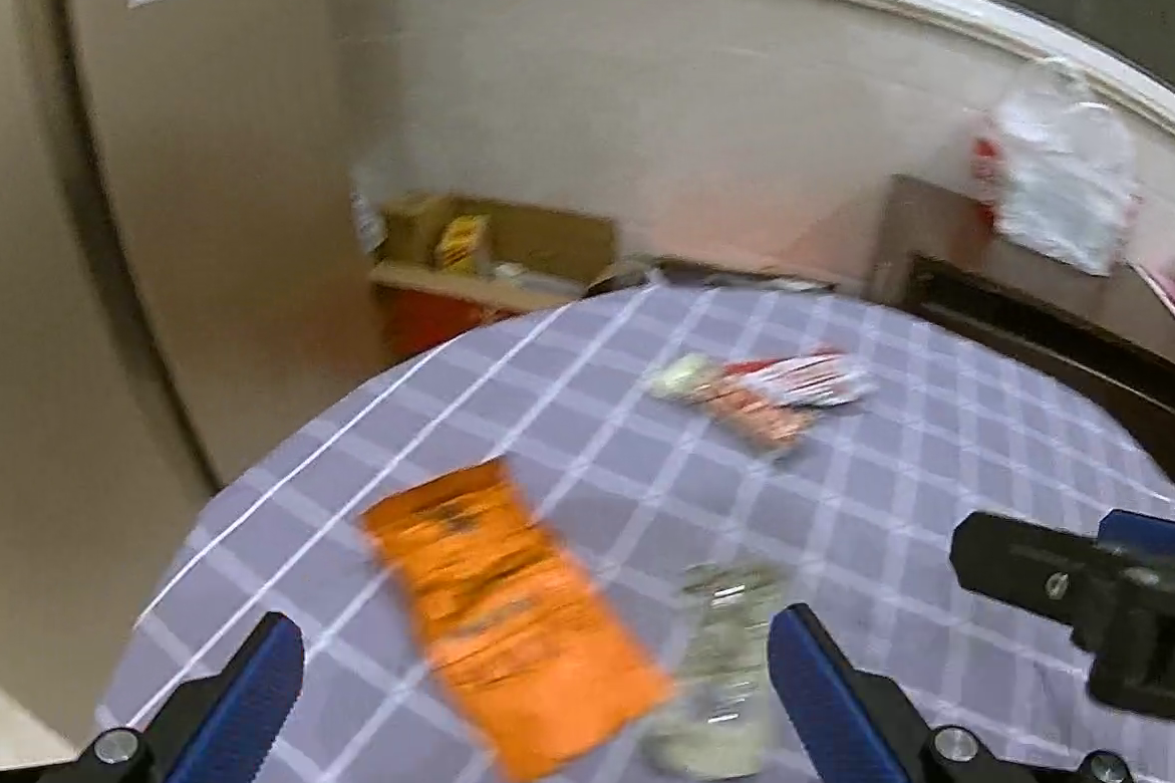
Operator: Camera distance of the orange wrapper? No need to be exact.
Robot: 19 cm.
Operator: How wide does the orange wrapper measure? No need to be exact.
Robot: 6 cm.
